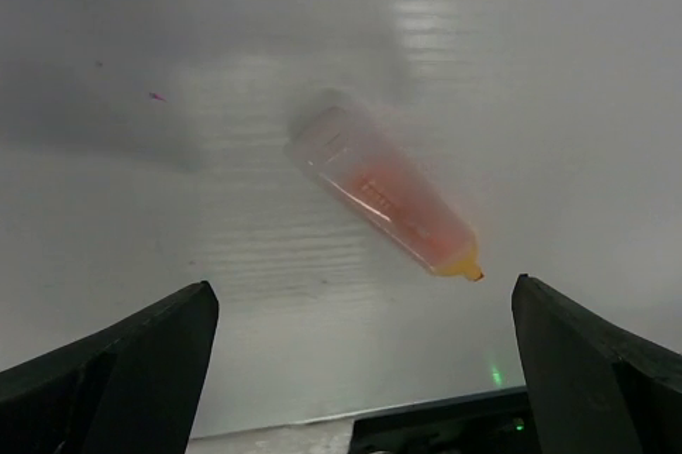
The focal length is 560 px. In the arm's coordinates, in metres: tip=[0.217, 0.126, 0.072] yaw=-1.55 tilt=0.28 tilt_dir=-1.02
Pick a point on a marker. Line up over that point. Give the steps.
Marker: pixel (383, 191)
Where the gripper would land: (328, 173)
Gap right in the image: about 0.019 m
Gap up in the image: about -0.008 m
Image right, in the arm's axes = (cos(yaw), sin(yaw)) = (cos(-1.55), sin(-1.55)) = (0.021, -1.000)
Image up, in the arm's axes = (-sin(yaw), cos(yaw)) = (1.000, 0.021)
Move = gap right * image right + gap up * image up = 0.019 * (0.021, -1.000) + (-0.008) * (1.000, 0.021) = (-0.008, -0.019) m
Goal = tip + move = (0.217, 0.126) + (-0.008, -0.019) = (0.209, 0.107) m
Distance to move = sqrt((-0.008)^2 + (-0.019)^2) = 0.021 m
Lined up before the move (within 0.02 m)? 0.021 >= 0.02, so no
